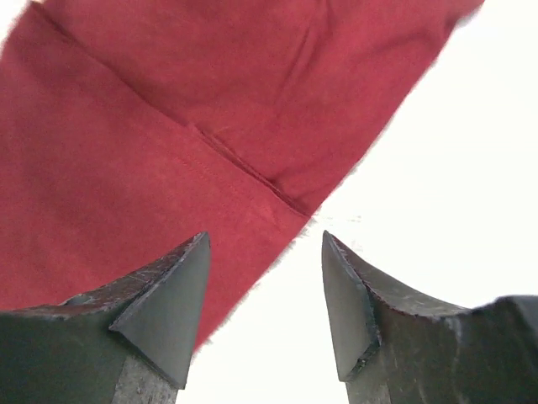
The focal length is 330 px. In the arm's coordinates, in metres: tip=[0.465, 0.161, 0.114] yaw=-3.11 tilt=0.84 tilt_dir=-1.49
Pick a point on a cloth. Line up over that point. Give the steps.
Cloth: at (163, 121)
Where the gripper would land: (275, 220)
Gap right in the image: about -0.081 m
Gap up in the image: about 0.072 m
Image right, in the arm's axes = (cos(yaw), sin(yaw)) = (cos(-3.11), sin(-3.11)) = (-1.000, -0.032)
Image up, in the arm's axes = (-sin(yaw), cos(yaw)) = (0.032, -1.000)
Move = gap right * image right + gap up * image up = -0.081 * (-1.000, -0.032) + 0.072 * (0.032, -1.000) = (0.083, -0.069) m
New position = tip + move = (0.465, 0.161) + (0.083, -0.069) = (0.548, 0.092) m
Distance to move = sqrt(0.083^2 + (-0.069)^2) = 0.108 m
Already lined up (within 0.02 m)? 0.108 >= 0.02, so no
